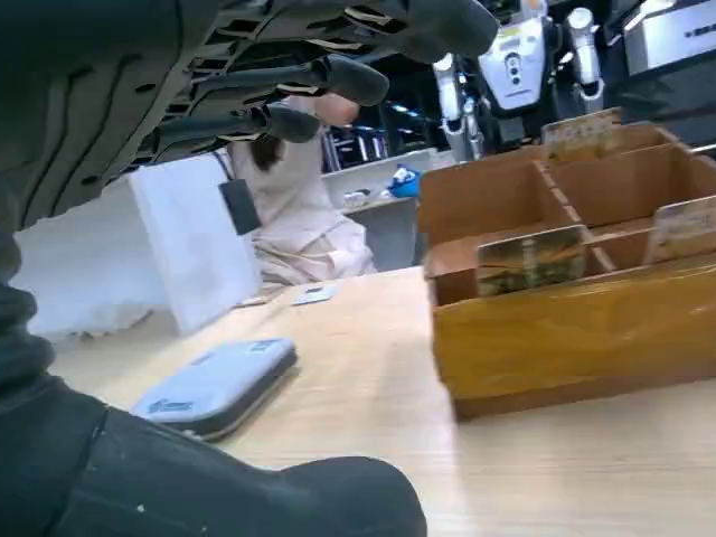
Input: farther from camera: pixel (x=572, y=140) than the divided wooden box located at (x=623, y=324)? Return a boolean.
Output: True
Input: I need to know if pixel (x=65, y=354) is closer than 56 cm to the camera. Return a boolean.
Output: False
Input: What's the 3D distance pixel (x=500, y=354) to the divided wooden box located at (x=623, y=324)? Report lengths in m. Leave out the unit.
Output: 0.069
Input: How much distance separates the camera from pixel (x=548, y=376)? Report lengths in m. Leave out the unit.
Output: 0.269
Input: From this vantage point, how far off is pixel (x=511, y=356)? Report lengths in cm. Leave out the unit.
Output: 26.9
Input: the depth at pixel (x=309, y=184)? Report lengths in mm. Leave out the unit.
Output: 1135
